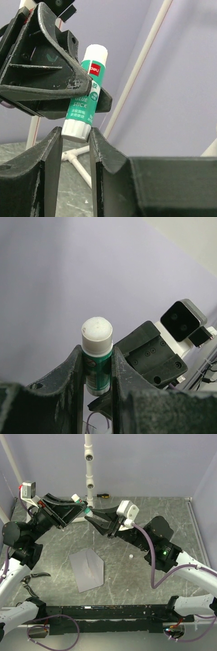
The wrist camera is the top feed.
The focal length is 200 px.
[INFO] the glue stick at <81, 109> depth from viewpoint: 13.3 centimetres
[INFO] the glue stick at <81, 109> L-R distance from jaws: 0.4 centimetres to the right
